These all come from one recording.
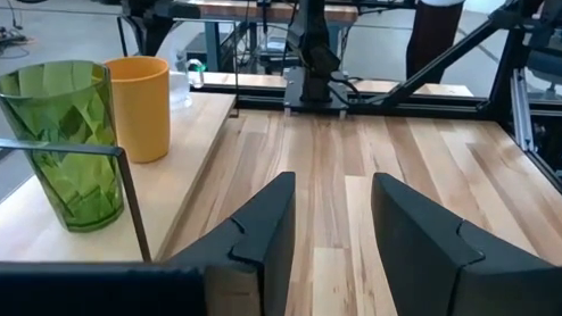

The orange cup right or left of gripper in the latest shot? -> left
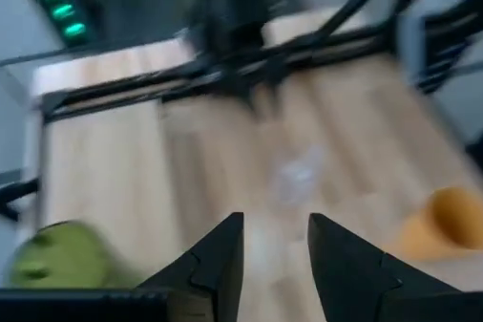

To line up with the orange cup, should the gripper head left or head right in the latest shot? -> right
